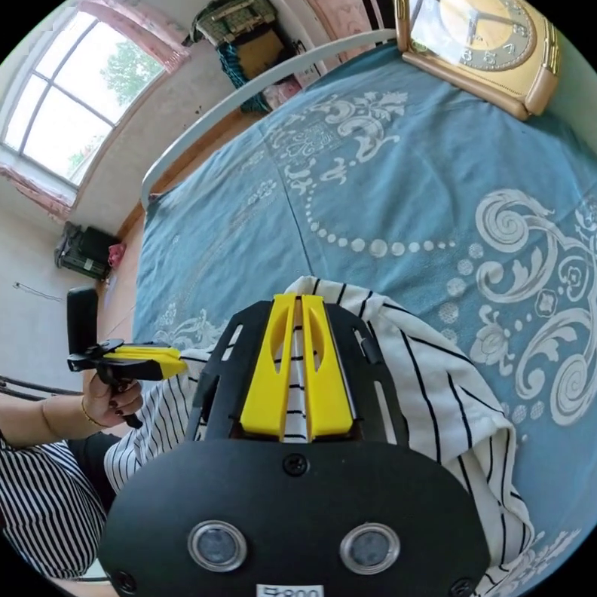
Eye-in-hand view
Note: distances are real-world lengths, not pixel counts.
Pixel [391, 345] and pixel [270, 201]: distance? Round it.
The distance is about 12 inches.
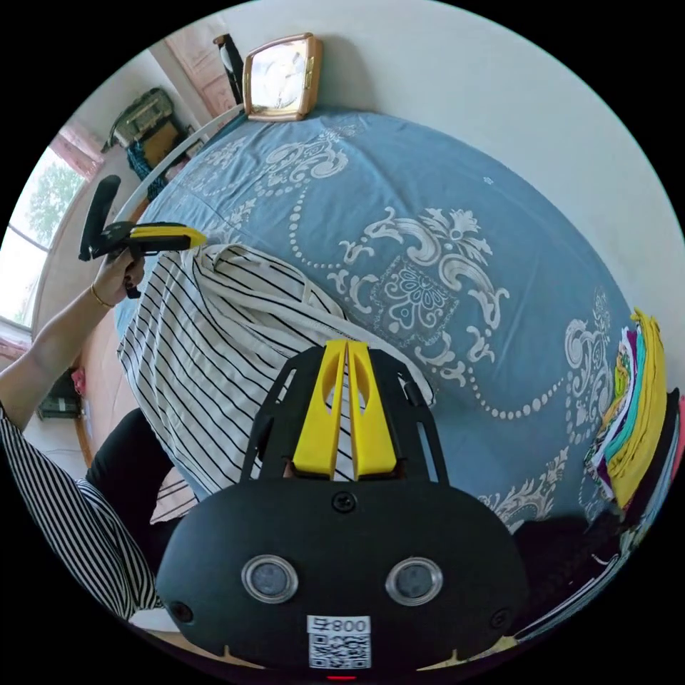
Pixel [183, 429] and pixel [497, 486]: distance? Round it.
The distance is about 25 inches.
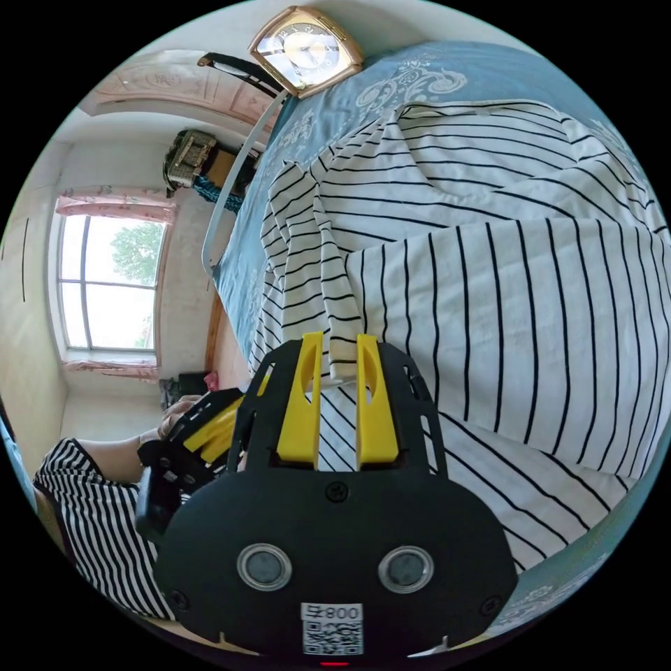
Pixel [188, 266] and pixel [349, 270]: distance? Round it.
The distance is about 146 inches.
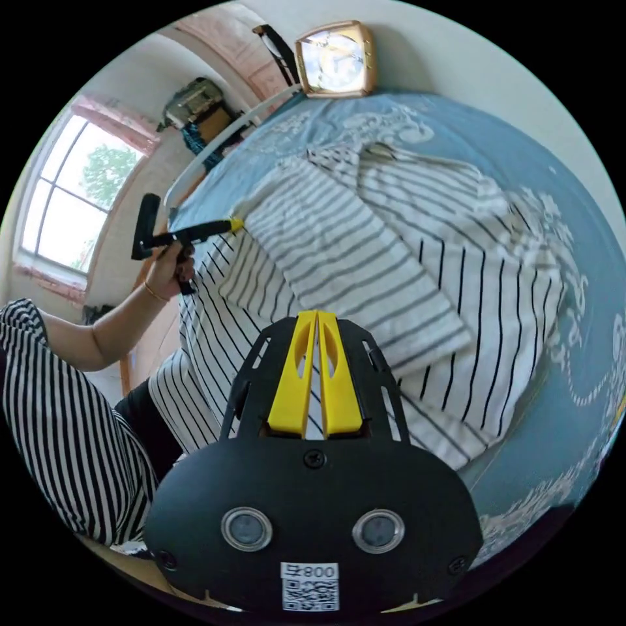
Pixel [252, 268] and pixel [359, 212]: distance? Round it.
The distance is about 9 inches.
